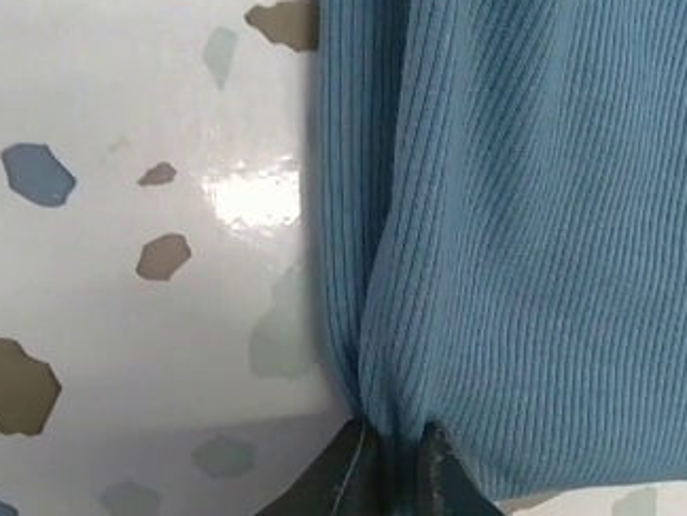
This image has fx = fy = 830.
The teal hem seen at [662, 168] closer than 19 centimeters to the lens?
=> yes
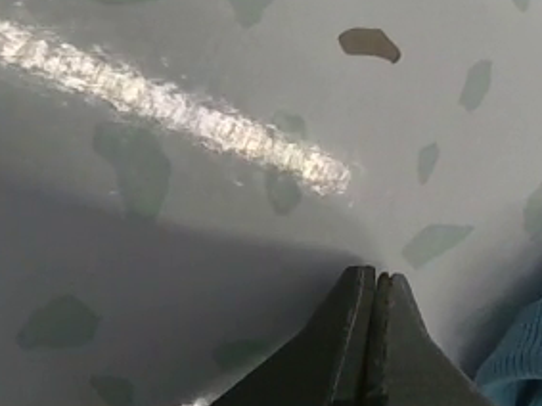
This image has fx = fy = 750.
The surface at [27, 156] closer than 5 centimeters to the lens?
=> no
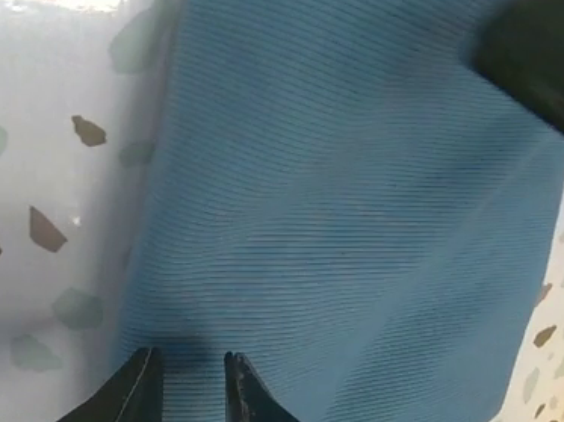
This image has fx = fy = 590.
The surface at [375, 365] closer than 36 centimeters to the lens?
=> yes
